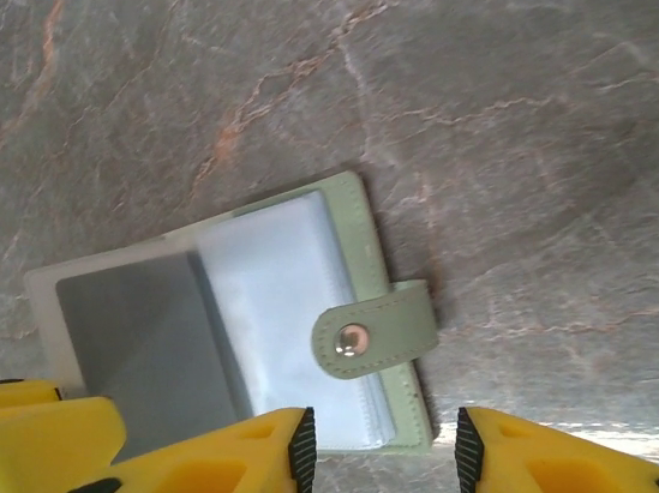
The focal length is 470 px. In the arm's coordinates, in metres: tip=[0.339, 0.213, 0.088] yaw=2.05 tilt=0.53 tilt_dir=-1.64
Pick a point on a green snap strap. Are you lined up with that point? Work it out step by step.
Green snap strap: at (373, 335)
Going straight down, the gripper lands at: (480, 321)
Gap right in the image ≈ -0.024 m
Gap up in the image ≈ 0.001 m
Image right, in the arm's axes = (cos(yaw), sin(yaw)) = (cos(2.05), sin(2.05)) = (-0.461, 0.887)
Image up, in the arm's axes = (-sin(yaw), cos(yaw)) = (-0.887, -0.461)
Move = gap right × image right + gap up × image up = -0.024 × (-0.461, 0.887) + 0.001 × (-0.887, -0.461) = (0.010, -0.022) m
Target = tip + move = (0.339, 0.213) + (0.010, -0.022) = (0.349, 0.191) m
Distance to move = √(0.010² + (-0.022)²) = 0.024 m
Lined up (within 0.02 m)? 0.024 ≥ 0.02, so no
